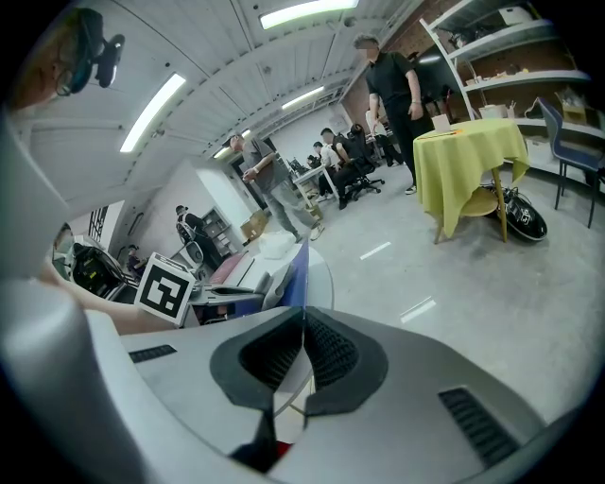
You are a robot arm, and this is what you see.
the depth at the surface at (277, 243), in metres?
About 0.407m
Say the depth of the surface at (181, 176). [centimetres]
About 277.1cm
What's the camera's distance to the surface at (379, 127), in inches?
About 89.3in
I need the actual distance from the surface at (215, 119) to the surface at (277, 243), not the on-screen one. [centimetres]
About 362.0cm
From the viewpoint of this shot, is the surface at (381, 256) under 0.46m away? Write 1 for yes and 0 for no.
0
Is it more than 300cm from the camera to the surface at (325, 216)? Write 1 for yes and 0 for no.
0
